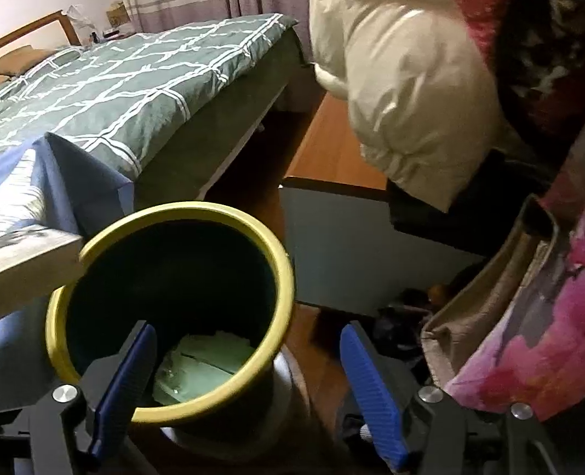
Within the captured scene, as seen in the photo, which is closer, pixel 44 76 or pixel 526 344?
pixel 526 344

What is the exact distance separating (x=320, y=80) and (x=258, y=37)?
54.42 inches

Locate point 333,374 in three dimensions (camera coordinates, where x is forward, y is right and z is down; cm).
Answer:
(85.3, 11.8, 36.5)

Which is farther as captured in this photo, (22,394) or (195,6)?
(195,6)

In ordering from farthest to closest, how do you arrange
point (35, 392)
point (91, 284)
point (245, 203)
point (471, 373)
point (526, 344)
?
point (245, 203) > point (91, 284) > point (35, 392) > point (471, 373) > point (526, 344)

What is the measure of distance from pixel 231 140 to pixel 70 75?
116.9 centimetres

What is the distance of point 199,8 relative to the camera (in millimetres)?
2419

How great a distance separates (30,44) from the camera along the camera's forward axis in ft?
5.907

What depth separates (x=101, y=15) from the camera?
245.2 cm

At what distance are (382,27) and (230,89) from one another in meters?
1.177

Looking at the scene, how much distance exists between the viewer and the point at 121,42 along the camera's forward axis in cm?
181.6

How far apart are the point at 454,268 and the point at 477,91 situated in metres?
0.495

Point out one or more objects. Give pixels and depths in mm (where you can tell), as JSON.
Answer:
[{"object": "carton", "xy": [4, 268]}, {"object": "bag", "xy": [512, 278], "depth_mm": 182}]

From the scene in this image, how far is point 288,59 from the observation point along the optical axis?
173.1 cm

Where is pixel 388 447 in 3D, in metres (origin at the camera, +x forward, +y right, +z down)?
(0.066, 0.024, 0.049)

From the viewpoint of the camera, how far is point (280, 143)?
1.834 meters

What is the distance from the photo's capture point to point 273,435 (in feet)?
1.370

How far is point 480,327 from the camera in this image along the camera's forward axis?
204mm
